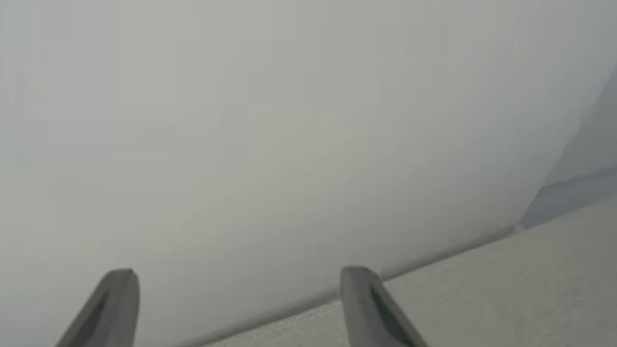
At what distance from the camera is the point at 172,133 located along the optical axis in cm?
35.9

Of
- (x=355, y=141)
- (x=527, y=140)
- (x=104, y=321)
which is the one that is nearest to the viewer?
(x=104, y=321)

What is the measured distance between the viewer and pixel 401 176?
52.1cm

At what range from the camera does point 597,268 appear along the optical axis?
0.41m

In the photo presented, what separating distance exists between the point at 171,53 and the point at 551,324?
0.31 m

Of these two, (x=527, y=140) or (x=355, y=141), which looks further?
(x=527, y=140)

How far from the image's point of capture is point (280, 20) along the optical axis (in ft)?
1.14

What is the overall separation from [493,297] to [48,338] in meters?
0.37

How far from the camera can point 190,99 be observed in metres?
0.35

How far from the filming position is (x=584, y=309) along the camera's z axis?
0.36 metres

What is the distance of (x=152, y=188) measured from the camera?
1.242ft

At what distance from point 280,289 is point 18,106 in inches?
13.13

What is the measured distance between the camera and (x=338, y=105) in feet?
1.38

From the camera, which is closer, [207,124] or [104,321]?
[104,321]

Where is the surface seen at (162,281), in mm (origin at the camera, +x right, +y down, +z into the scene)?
(-132, 97, 443)

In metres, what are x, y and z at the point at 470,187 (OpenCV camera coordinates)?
(0.180, 0.018, 0.596)

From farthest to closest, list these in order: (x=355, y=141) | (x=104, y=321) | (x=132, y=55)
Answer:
(x=355, y=141) → (x=132, y=55) → (x=104, y=321)

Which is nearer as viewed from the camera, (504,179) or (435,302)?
(435,302)

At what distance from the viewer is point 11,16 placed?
0.26 meters

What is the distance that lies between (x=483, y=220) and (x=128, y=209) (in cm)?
45.8

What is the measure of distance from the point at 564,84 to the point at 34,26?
0.50 meters

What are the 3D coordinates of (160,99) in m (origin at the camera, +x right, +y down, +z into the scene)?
(-0.099, -0.049, 0.338)

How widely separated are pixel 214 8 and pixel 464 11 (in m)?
0.21
